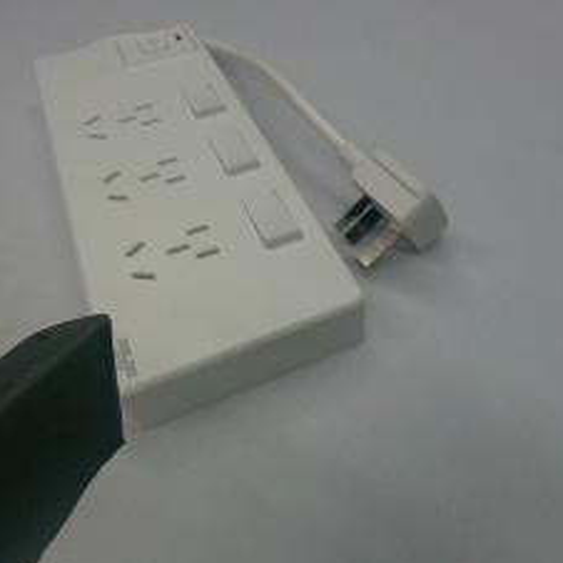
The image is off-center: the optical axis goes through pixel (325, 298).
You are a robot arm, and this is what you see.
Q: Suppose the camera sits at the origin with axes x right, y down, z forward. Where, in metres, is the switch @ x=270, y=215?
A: [-0.020, -0.031, 0.201]
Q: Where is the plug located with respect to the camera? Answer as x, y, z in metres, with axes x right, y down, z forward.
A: [0.026, -0.031, 0.197]
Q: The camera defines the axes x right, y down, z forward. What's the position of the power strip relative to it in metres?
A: [-0.034, -0.003, 0.183]
